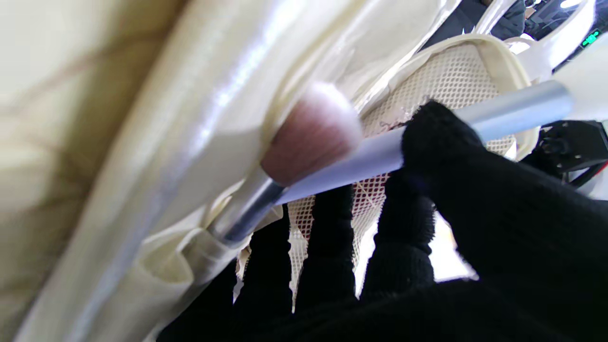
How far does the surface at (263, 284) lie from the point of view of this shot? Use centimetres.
10.5 centimetres
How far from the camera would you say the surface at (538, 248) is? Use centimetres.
4.8 centimetres
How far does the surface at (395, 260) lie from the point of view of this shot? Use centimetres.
9.7 centimetres
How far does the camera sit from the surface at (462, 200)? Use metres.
0.063 metres
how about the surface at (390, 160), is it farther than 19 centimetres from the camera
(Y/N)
N
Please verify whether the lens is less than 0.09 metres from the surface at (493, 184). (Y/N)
Y
